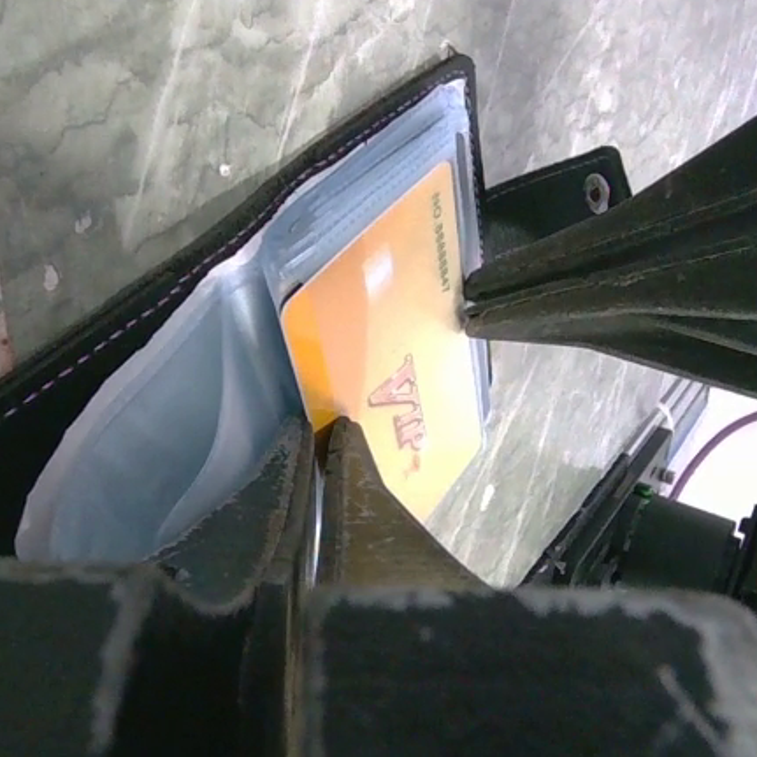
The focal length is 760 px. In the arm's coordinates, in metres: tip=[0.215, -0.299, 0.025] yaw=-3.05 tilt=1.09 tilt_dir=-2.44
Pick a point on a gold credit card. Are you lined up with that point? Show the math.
Gold credit card: at (380, 346)
Where the gripper would land if it went straight down: (273, 415)
Gap right in the picture ~ 0.011 m
Gap up in the picture ~ 0.015 m
Picture right, in the arm's axes = (cos(yaw), sin(yaw)) = (cos(-3.05), sin(-3.05)) = (-0.996, -0.091)
Picture up, in the arm's axes = (-sin(yaw), cos(yaw)) = (0.091, -0.996)
Move = gap right * picture right + gap up * picture up = 0.011 * (-0.996, -0.091) + 0.015 * (0.091, -0.996) = (-0.010, -0.016) m
Goal = tip + move = (0.215, -0.299) + (-0.010, -0.016) = (0.205, -0.315) m
Length of the move = sqrt((-0.010)**2 + (-0.016)**2) = 0.019 m
Lined up (within 0.02 m)? 0.019 < 0.02, so yes
